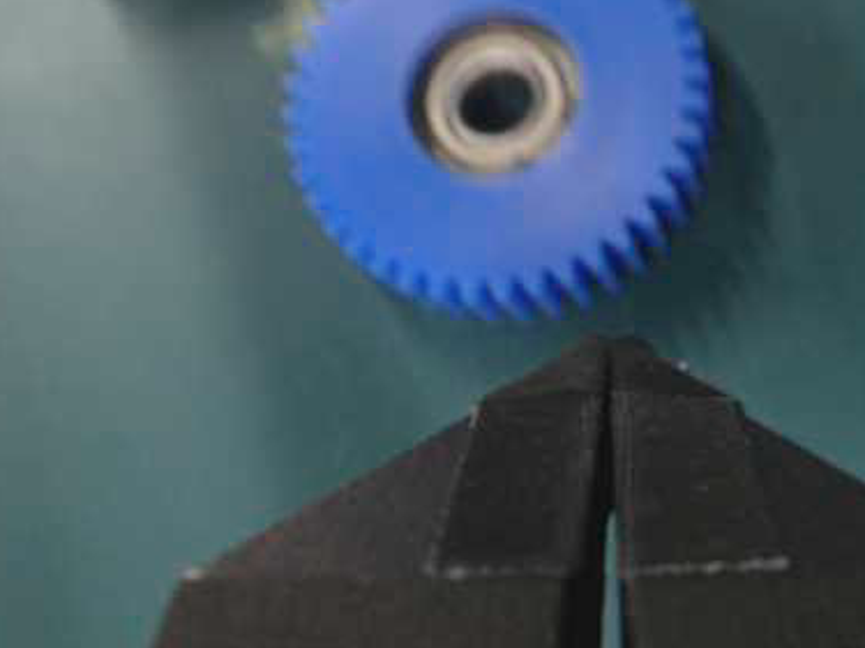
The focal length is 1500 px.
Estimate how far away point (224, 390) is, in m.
0.302
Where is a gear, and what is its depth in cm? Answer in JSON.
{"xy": [499, 88], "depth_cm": 29.5}
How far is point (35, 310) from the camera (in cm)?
31.1
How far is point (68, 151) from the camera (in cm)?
31.7
